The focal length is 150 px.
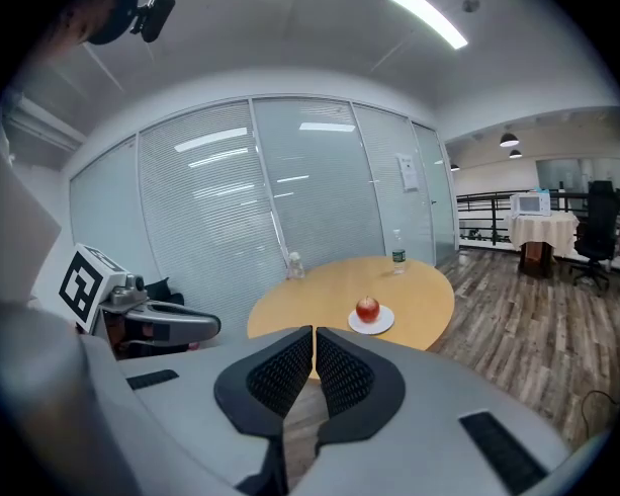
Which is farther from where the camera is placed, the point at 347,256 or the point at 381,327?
the point at 347,256

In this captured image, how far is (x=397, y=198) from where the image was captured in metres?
1.618

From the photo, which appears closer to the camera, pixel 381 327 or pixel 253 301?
pixel 381 327

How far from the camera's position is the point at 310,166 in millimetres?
1249

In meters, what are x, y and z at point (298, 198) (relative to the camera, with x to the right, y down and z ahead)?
(-0.094, -0.412, 1.245)

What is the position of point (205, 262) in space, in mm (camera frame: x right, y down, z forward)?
(-801, 109, 1045)

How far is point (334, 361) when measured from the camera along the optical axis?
0.077 m

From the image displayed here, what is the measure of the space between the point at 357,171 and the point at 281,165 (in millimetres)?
754

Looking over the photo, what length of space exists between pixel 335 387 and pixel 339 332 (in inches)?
1.38

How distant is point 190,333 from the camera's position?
0.127 metres

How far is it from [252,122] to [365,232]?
146.2 cm

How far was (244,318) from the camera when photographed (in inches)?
46.03

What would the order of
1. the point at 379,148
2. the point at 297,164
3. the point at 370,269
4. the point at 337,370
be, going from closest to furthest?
the point at 337,370 → the point at 370,269 → the point at 297,164 → the point at 379,148

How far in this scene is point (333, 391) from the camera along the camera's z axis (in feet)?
0.236

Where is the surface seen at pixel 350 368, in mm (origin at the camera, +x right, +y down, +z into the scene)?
(20, 61, 64)

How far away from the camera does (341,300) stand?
0.647 m

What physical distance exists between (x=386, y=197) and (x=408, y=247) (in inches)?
27.93

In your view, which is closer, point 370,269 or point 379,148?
point 370,269

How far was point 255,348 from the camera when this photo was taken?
0.227 ft

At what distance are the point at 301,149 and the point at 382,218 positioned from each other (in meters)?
1.081

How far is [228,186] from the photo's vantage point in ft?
3.461

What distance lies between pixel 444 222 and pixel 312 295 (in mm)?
2688

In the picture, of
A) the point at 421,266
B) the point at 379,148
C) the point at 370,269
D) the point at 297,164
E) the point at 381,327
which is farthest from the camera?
the point at 379,148
